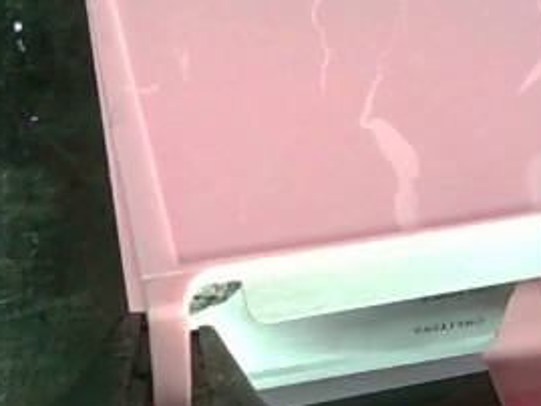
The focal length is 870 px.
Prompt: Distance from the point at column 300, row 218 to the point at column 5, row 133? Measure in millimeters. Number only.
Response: 77

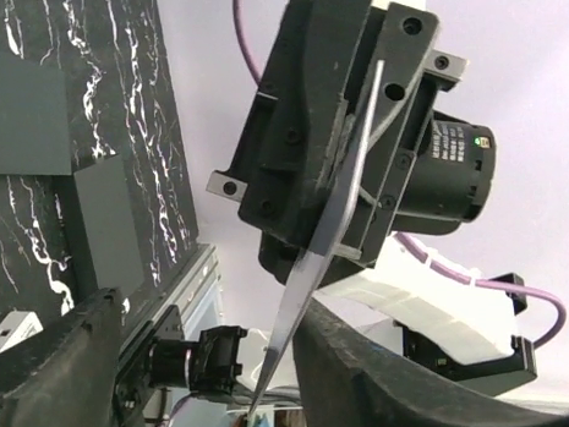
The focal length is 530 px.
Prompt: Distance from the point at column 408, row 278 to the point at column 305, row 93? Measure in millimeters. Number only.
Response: 242

